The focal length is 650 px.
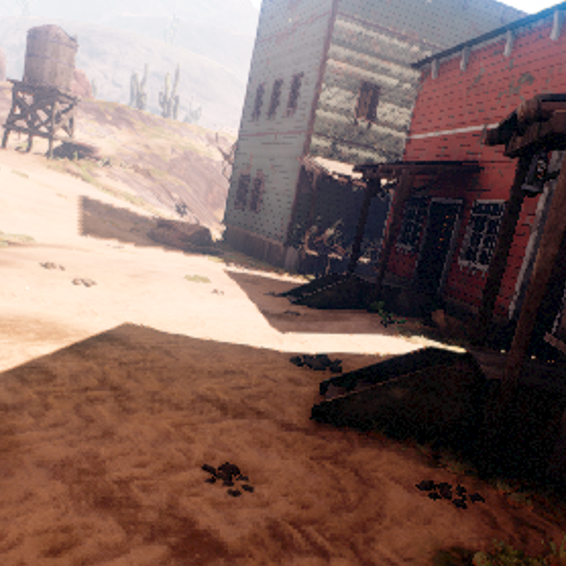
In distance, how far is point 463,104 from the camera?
1701cm

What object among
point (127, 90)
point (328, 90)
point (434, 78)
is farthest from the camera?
point (127, 90)

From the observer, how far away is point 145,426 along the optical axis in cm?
606

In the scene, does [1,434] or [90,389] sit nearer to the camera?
[1,434]

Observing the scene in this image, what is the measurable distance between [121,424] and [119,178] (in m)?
33.8

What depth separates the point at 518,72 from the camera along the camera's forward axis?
579 inches

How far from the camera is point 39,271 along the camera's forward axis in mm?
13097

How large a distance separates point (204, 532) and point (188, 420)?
2.15 meters

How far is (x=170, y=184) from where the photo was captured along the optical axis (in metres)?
44.5

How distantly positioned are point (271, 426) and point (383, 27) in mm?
20461

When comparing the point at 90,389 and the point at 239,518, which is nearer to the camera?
the point at 239,518

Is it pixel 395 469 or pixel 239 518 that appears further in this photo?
pixel 395 469

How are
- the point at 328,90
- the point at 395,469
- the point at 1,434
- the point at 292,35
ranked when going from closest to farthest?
the point at 1,434 → the point at 395,469 → the point at 328,90 → the point at 292,35

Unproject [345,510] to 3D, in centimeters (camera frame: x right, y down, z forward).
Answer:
(51, 187, 518)

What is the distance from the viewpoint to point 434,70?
1893 centimetres

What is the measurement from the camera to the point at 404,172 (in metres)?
15.1

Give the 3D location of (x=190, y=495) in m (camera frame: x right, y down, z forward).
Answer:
(-0.72, 1.65, 4.89)

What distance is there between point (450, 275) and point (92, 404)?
11273 millimetres

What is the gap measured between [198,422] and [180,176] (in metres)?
43.5

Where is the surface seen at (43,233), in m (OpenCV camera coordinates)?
(-7.56, -1.50, 20.85)

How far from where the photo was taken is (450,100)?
17.8 metres

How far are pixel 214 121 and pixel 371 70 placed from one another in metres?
59.0

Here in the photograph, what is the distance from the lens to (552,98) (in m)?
6.34
